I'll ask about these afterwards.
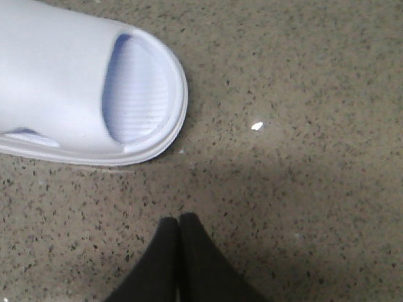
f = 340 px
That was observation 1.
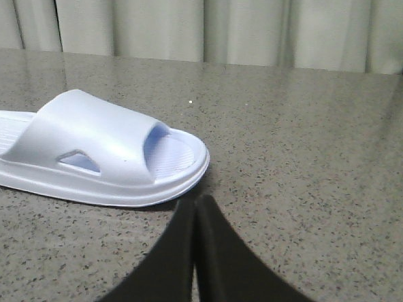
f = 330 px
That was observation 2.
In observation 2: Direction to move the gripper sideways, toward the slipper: left.
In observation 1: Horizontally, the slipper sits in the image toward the left.
